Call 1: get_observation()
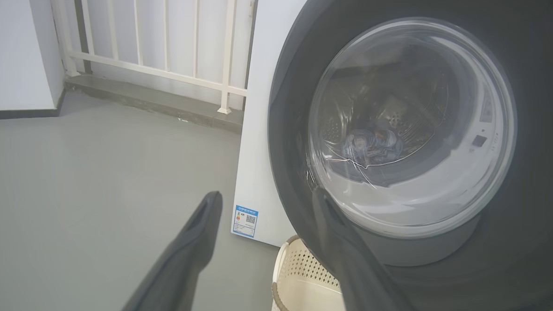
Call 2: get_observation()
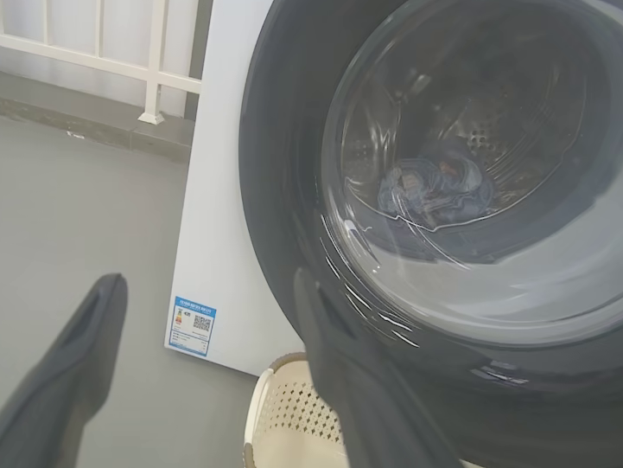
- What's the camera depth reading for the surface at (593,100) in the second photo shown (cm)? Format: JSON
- {"answer_cm": 46.3}
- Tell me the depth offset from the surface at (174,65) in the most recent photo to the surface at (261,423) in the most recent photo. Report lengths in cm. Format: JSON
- {"answer_cm": -60.6}
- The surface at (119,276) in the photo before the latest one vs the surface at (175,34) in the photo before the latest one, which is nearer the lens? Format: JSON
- {"answer": "surface at (119,276) in the photo before the latest one"}
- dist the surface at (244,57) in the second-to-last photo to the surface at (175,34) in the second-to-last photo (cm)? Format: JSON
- {"answer_cm": 38.4}
